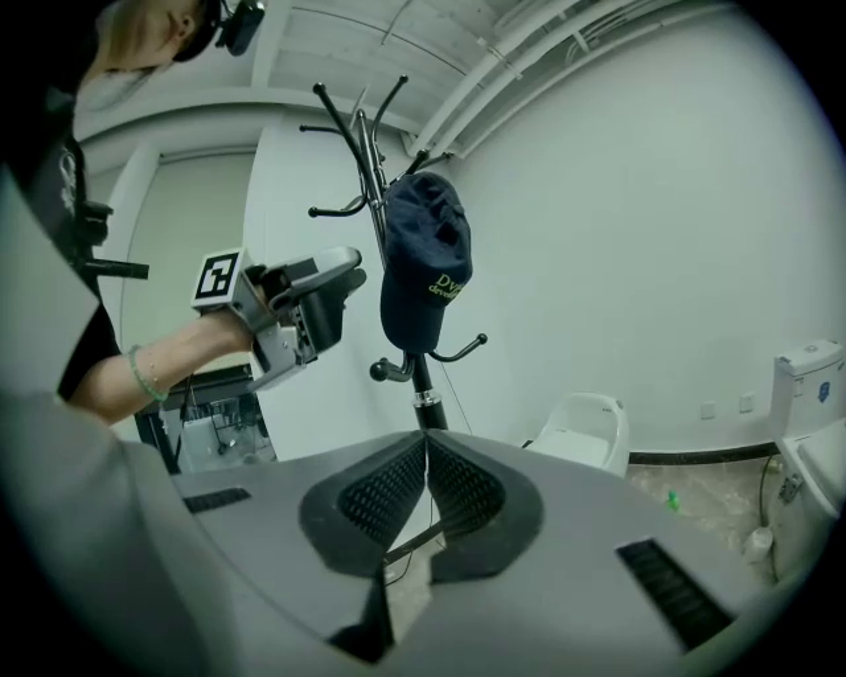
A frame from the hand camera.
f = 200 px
Determine the physical width of the cap at x=427, y=229. (in centimeters) Format: JSON Answer: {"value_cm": 11.3}
